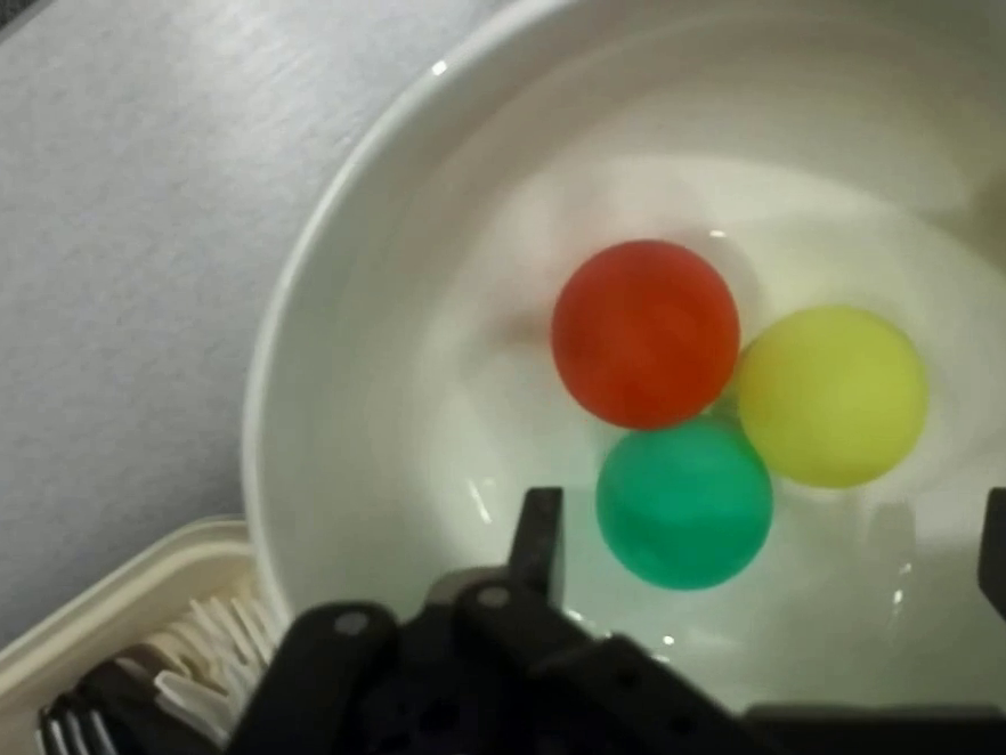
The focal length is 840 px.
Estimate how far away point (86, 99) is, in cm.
18.7
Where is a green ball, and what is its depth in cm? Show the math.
Location: (683, 501)
Endpoints: (600, 526), (771, 487)
Apparent size = sqrt((771 - 600)^2 + (526 - 487)^2) = 175 px
True size: about 4.1 cm
Distance from the camera = focal length * true size / apparent size = 840 * 4.1 / 175 = 19.7 cm
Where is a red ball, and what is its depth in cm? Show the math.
Location: (647, 333)
Endpoints: (550, 334), (739, 334)
Apparent size = 739 - 550 = 189 px
True size: about 4.2 cm
Distance from the camera = focal length * true size / apparent size = 840 * 4.2 / 189 = 18.7 cm
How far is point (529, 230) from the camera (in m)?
0.183
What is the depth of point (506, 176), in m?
0.160
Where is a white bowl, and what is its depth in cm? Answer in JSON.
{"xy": [333, 378], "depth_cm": 15.3}
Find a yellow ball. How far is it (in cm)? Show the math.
Location: (834, 396)
Endpoints: (750, 442), (916, 350)
Apparent size = sqrt((916 - 750)^2 + (442 - 350)^2) = 190 px
True size: about 4.2 cm
Distance from the camera = focal length * true size / apparent size = 840 * 4.2 / 190 = 18.6 cm
